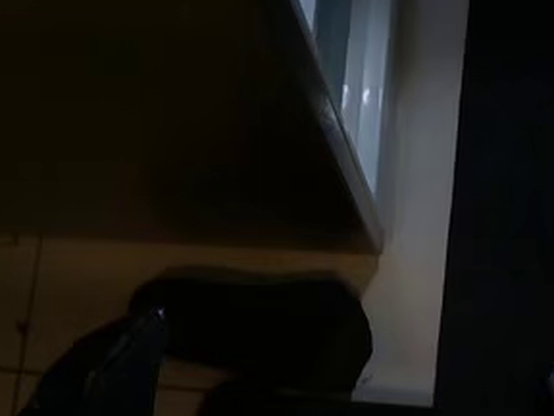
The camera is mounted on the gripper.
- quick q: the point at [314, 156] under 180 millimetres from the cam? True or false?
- false
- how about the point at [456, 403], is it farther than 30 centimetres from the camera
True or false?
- true
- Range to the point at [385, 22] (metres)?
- 0.626 metres
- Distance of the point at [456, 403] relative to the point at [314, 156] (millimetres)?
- 307 millimetres
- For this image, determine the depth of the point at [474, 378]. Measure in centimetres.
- 59.6 centimetres
